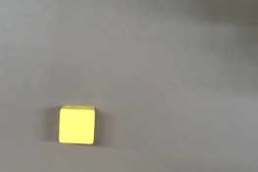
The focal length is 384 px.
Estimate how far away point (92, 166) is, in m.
0.61
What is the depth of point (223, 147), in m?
0.60
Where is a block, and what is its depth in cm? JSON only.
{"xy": [76, 126], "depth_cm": 54.3}
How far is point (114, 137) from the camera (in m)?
0.60
